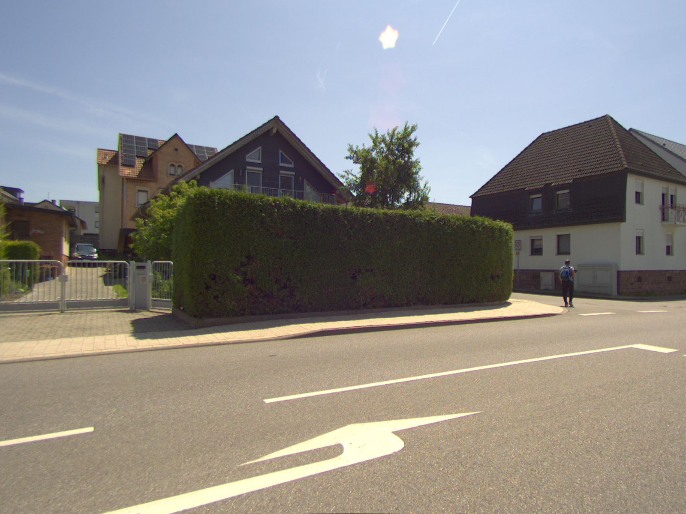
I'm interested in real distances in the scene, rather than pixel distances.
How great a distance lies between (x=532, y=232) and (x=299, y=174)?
15859mm

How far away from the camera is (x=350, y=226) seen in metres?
10.6

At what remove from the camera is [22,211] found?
28.6 metres

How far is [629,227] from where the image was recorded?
24.1m

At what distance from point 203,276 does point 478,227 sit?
27.7 ft

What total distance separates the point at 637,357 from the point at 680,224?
27.5 metres

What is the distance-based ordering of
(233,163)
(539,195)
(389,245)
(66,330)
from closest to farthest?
1. (66,330)
2. (389,245)
3. (233,163)
4. (539,195)

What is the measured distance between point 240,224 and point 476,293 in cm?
768

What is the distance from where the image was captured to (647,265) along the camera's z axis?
82.1ft

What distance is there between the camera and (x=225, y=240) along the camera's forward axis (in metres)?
9.02

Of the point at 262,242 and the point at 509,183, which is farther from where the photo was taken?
the point at 509,183

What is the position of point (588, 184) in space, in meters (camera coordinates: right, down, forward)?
(14.64, -4.14, 24.85)

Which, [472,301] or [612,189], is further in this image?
[612,189]

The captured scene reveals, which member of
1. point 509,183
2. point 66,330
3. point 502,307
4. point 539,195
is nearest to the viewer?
point 66,330

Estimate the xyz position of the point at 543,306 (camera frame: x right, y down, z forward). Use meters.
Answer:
(6.51, 1.56, 13.51)

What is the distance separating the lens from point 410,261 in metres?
11.6

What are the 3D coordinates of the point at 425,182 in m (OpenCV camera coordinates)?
(4.07, -3.51, 20.67)

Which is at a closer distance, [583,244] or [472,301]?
[472,301]

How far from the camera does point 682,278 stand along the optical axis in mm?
27459

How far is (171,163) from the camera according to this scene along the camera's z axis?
142 feet

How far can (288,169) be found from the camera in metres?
24.6

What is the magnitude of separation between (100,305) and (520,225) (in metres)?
25.2

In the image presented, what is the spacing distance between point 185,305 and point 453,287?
24.5 ft
